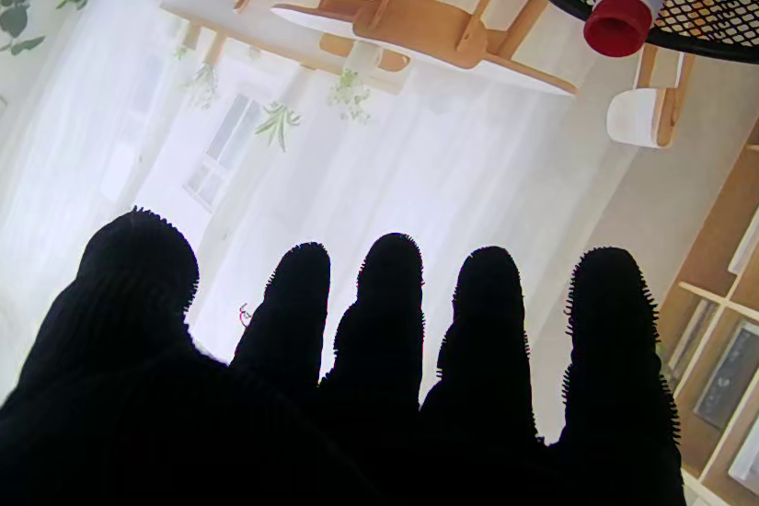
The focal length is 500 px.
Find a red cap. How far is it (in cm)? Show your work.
Location: (619, 21)
Edges: (591, 14), (646, 36)
Size in pixels = √((646 − 591)² + (36 − 14)²) = 59 px
True size ≈ 1.4 cm
Depth = focal length × true size ÷ size in pixels = 500 × 1.4 ÷ 59 = 11.9 cm
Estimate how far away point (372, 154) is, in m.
0.519
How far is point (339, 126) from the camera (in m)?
0.550
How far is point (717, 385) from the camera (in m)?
0.345
